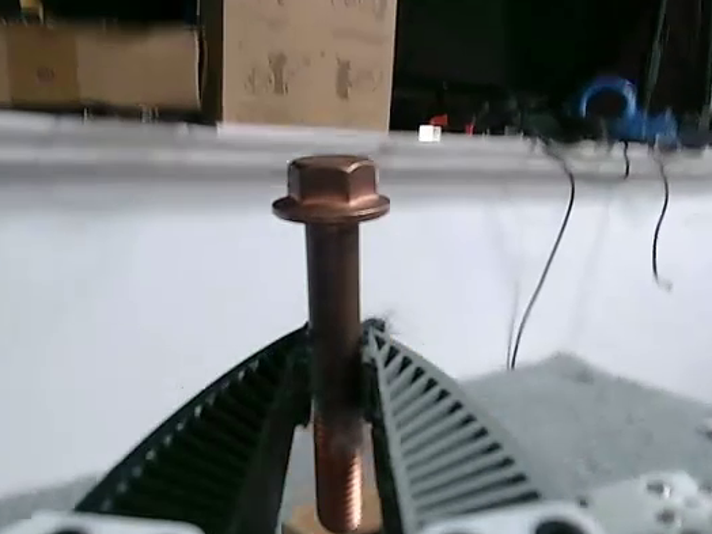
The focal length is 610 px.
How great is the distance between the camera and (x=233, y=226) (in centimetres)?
51.9

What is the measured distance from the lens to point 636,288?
922mm

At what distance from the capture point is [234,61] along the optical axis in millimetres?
511

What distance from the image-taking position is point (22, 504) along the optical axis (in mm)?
426

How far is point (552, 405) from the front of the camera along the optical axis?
24.89 inches

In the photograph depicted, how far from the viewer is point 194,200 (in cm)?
49.5

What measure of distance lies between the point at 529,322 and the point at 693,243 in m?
0.40

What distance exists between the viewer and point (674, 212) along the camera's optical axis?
0.94m

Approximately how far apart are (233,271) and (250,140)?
0.374 feet

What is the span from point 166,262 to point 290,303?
4.96 inches

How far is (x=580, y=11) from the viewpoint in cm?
92.9

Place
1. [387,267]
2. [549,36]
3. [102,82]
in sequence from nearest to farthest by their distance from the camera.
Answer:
1. [102,82]
2. [387,267]
3. [549,36]

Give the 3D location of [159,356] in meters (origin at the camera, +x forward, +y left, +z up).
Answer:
(0.497, 0.160, -0.073)

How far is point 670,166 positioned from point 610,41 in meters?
0.23

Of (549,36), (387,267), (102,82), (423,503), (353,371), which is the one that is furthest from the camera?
(549,36)

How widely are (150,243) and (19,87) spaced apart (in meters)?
0.15

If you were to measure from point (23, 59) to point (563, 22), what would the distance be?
2.554 ft

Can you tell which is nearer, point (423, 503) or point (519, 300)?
point (423, 503)

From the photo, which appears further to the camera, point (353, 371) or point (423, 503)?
point (353, 371)

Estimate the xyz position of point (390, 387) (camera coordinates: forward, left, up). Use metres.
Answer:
(0.112, -0.006, -0.022)

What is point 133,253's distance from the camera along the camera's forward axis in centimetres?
47.1

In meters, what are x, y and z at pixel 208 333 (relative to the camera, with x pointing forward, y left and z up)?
(0.521, 0.126, -0.057)
